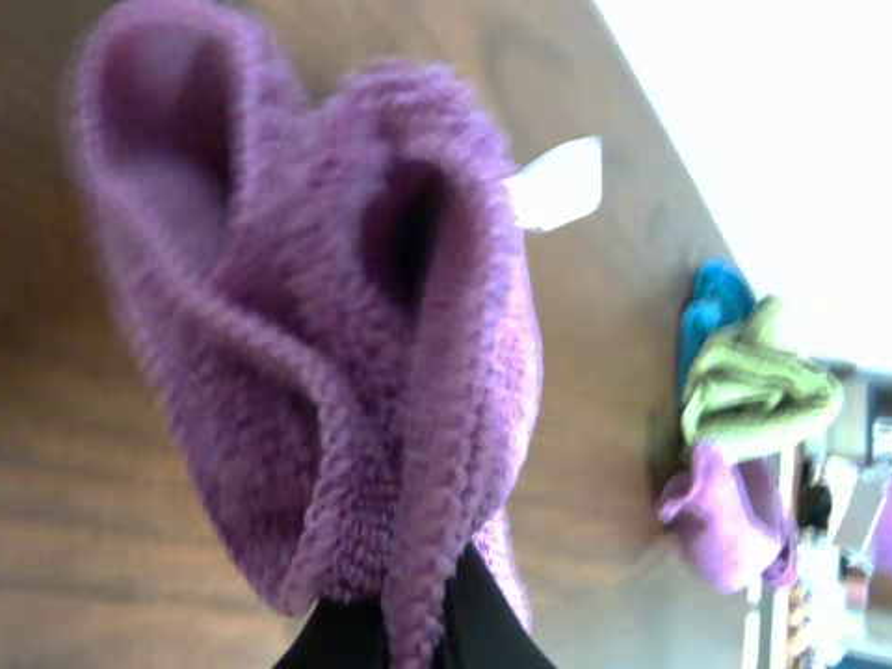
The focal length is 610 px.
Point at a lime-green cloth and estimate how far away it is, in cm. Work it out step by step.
Position in the image: (760, 398)
Edges: (686, 438), (803, 359)
Size in the image = sqrt((803 - 686)^2 + (438 - 359)^2) = 141 px
Actual size: about 10.8 cm
Depth = focal length * actual size / size in the image = 610 * 10.8 / 141 = 46.7 cm
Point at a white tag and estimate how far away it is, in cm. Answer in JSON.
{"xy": [554, 188], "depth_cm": 32.2}
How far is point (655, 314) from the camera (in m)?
0.467
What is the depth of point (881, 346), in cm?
101.2
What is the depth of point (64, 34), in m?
0.130
